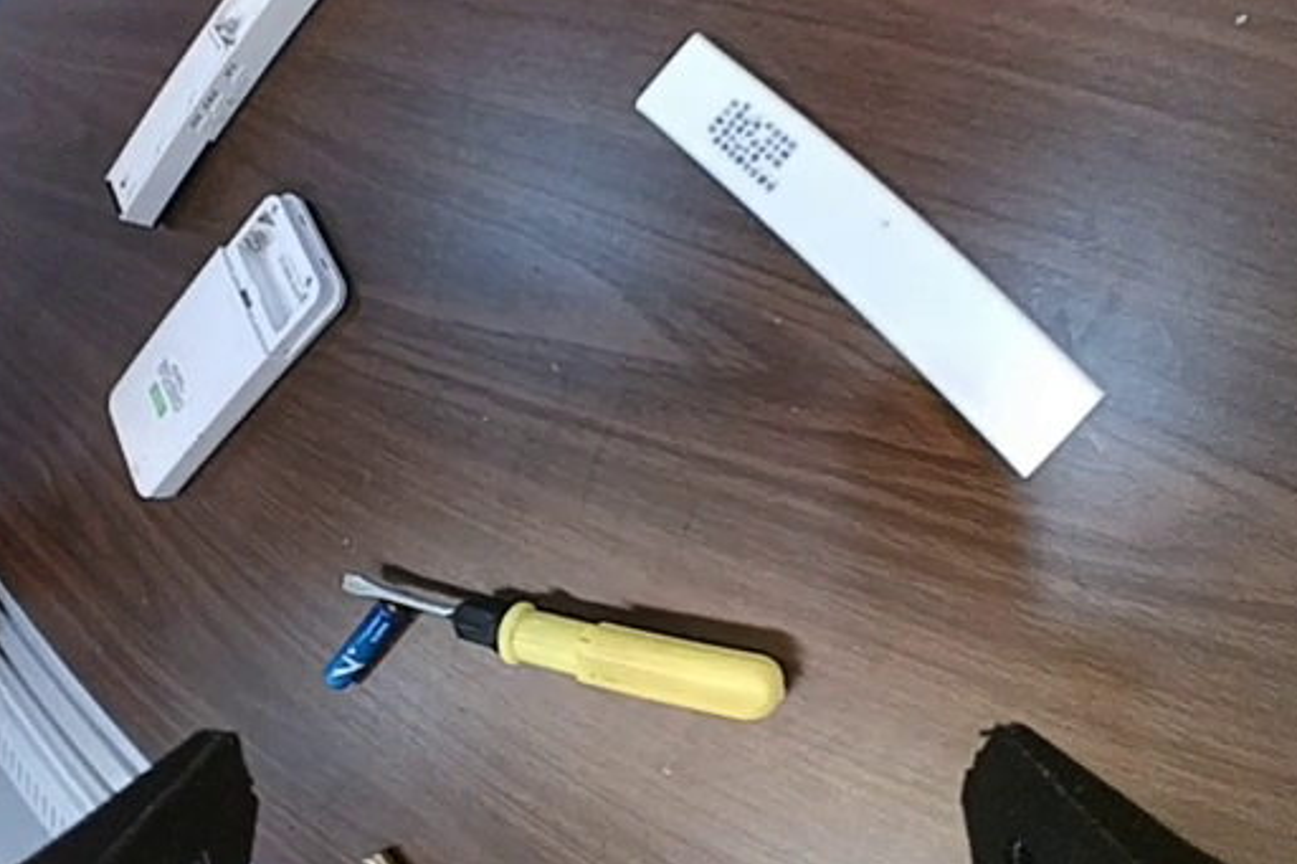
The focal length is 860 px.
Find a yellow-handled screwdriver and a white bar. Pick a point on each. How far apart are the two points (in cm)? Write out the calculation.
Yellow-handled screwdriver: pixel (733, 682), depth ≈ 20.8 cm
White bar: pixel (885, 262), depth ≈ 21.2 cm
Offset across the image ≈ 11.5 cm
Depth offset = 21.2 - 20.8 = 0.4 cm
Total distance = √(offset across the image² + depth offset²) = √(11.5² + 0.4²) = 11.5 cm
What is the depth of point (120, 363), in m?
0.366
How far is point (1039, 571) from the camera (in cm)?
18.9
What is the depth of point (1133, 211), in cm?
18.6
